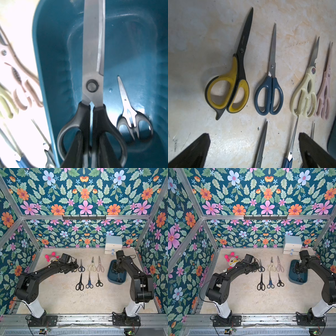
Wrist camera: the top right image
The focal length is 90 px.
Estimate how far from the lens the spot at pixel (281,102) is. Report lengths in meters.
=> 0.19 meters
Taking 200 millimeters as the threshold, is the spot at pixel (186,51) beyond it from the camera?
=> no
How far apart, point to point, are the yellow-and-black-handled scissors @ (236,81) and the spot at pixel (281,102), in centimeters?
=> 10 centimeters
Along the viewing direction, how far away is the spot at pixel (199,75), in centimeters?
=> 14 centimeters
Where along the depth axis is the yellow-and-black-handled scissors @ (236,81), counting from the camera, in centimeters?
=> 15 centimeters
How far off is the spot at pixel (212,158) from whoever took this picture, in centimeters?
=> 15 centimeters
